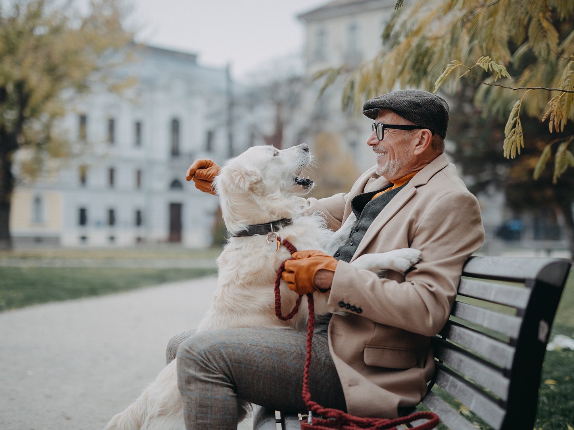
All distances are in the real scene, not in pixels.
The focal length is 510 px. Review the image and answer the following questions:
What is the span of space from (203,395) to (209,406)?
51mm

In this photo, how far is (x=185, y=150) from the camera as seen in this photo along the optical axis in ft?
148

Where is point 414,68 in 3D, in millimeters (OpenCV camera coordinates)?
(990, -1140, 3970)

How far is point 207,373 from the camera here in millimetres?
2043

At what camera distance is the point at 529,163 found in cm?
1642

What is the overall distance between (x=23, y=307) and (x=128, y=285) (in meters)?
3.18

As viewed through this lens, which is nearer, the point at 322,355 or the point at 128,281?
the point at 322,355

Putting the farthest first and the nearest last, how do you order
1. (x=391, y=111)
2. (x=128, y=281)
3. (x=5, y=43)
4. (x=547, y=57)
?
(x=5, y=43), (x=128, y=281), (x=547, y=57), (x=391, y=111)

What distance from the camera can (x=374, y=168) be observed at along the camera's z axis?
2.86m

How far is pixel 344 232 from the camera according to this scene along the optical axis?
9.68ft

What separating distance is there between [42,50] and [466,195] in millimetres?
20412

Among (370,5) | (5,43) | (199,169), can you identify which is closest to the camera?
(199,169)

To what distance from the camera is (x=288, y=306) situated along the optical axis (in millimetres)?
2504

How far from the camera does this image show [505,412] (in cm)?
163

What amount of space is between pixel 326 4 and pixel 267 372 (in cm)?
4349

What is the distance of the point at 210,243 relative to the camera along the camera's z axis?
31204 millimetres

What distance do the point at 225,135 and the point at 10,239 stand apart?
24.5 m

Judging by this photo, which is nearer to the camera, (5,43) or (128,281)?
(128,281)

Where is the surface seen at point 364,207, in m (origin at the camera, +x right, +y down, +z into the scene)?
(0.41, -0.04, 2.66)

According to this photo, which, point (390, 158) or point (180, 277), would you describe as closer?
point (390, 158)

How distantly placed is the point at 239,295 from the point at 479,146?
703 inches

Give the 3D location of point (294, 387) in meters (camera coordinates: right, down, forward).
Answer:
(0.03, 0.72, 2.13)

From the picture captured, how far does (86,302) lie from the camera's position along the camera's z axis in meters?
9.19
